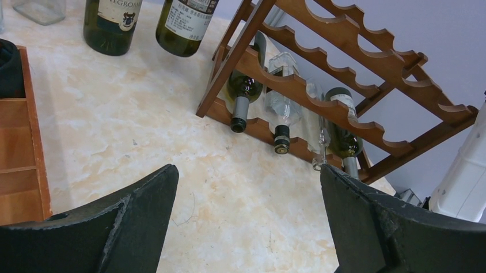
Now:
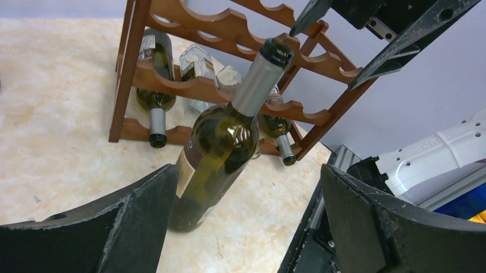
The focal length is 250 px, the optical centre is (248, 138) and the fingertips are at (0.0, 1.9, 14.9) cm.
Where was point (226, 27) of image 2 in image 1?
[337, 31]
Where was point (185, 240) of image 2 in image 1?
[242, 221]
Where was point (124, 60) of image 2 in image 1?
[237, 44]
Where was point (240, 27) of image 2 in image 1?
[351, 34]
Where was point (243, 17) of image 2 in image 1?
[356, 25]
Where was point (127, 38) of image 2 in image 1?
[240, 29]
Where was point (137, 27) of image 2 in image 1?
[259, 18]
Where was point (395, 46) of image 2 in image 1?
out of view
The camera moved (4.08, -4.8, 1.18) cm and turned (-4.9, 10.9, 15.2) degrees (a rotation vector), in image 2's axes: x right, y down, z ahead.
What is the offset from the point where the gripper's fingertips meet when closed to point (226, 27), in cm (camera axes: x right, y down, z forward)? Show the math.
Match in image 1: (337, 31)
Lens distortion: small
Corrected for the turn = (337, 31) rotated by (4.9, -10.9, -15.2) degrees = (256, -4)
Parallax in y = -4 - 27 = -31 px
Pixels from centre = -4 - 138 = -142 px
Depth = (focal length × move down - pixels from centre × move ahead) / parallax = (250 × (-4.8) - (-142) × 1.18) / (-31) = (-1200 - (-167.56)) / (-31) = -1032.44 / (-31) = 33.3 cm
Right of the camera = (x - centre x) × depth / focal length = (226 - 248) × 33.3 / 250 = -2.9 cm
Down from the camera = (y - centre y) × depth / focal length = (27 - 138) × 33.3 / 250 = -14.8 cm
From the fingertips = (right, down, depth) - fingertips = (-2.9, -14.8, 33.3) - (0.0, 1.9, 14.9) = (-2.9, -16.7, 18.4) cm
If I closed now, would that point be between the fingertips? no
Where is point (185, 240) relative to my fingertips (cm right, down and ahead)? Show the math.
Match in image 1: (242, 221)
Lens distortion: small
Corrected for the turn = (242, 221) rotated by (4.9, -10.9, -15.2) degrees = (214, 204)
Parallax in y = 204 - 240 = -36 px
Pixels from centre = 204 - 138 = 66 px
Depth = (focal length × move down - pixels from centre × move ahead) / parallax = (250 × (-4.8) - 66 × 1.18) / (-36) = (-1200 - 77.88) / (-36) = -1277.88 / (-36) = 35.5 cm
Right of the camera ≈ -9.1 cm
Down from the camera ≈ 14.7 cm
From the fingertips = (right, down, depth) - fingertips = (-9.1, 14.7, 35.5) - (0.0, 1.9, 14.9) = (-9.1, 12.8, 20.6) cm
If I closed now, would that point be between the fingertips? no
